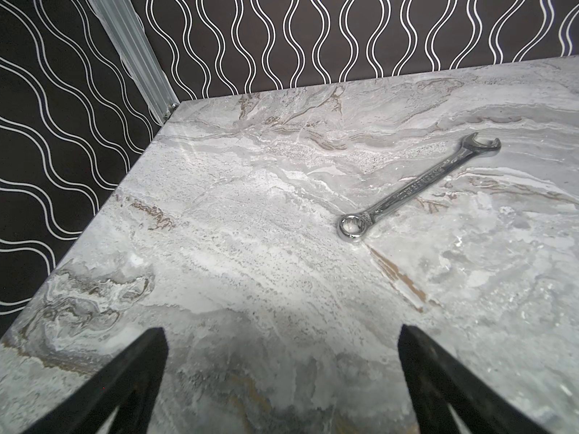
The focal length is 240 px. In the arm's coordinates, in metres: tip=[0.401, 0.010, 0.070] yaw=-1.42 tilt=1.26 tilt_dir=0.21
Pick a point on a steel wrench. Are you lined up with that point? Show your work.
Steel wrench: pixel (421, 185)
Where the gripper would land if lowered straight down: (299, 380)
Error right in the picture ~ 0.114 m
Error up in the picture ~ 0.127 m
Picture right, in the arm's axes = (cos(yaw), sin(yaw)) = (cos(-1.42), sin(-1.42)) = (0.150, -0.989)
Picture up, in the arm's axes = (-sin(yaw), cos(yaw)) = (0.989, 0.150)
Move = error right * picture right + error up * picture up = 0.114 * (0.150, -0.989) + 0.127 * (0.989, 0.150) = (0.143, -0.094) m
Target = tip + move = (0.401, 0.010) + (0.143, -0.094) = (0.544, -0.084) m
Length of the move = sqrt(0.143**2 + (-0.094)**2) = 0.171 m
Lined up (within 0.02 m)? 0.171 >= 0.02, so no
